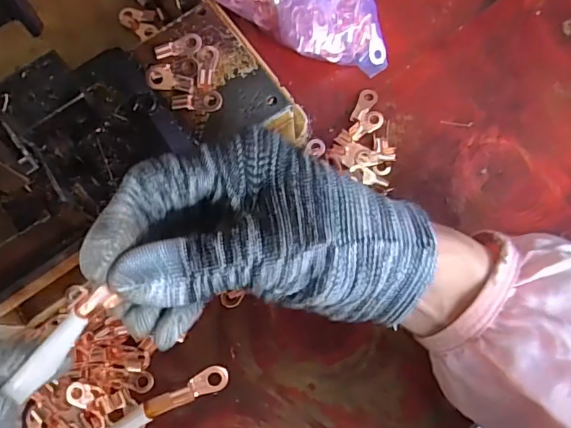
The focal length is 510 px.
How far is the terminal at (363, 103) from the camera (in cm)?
33.0
